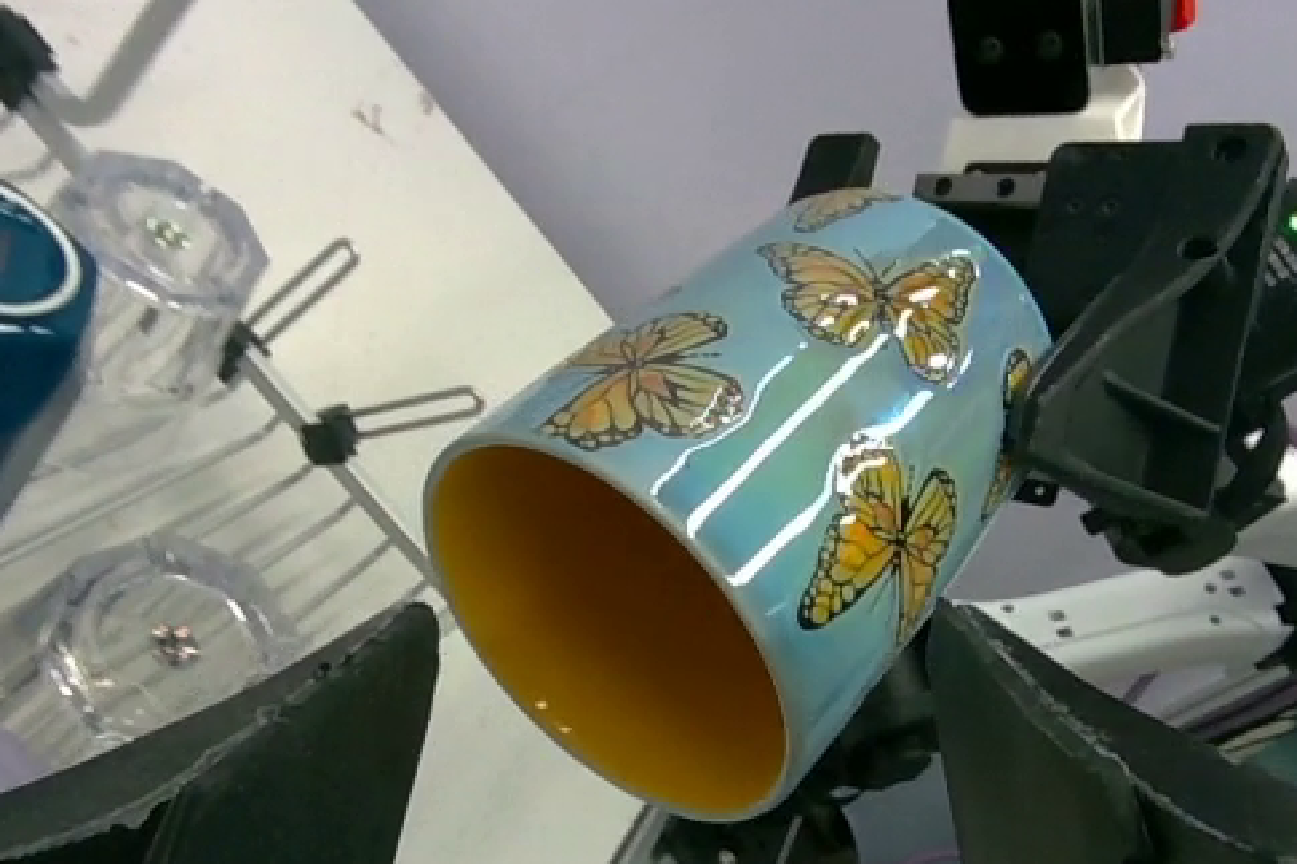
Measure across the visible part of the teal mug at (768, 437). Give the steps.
True span: about 13.2 cm
Edges: (536, 721), (948, 218)
Span in the image = sqrt((948 - 536)^2 + (721 - 218)^2) = 650 px
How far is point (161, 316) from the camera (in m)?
0.34
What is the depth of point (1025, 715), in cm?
10.5
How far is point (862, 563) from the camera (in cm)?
17.0
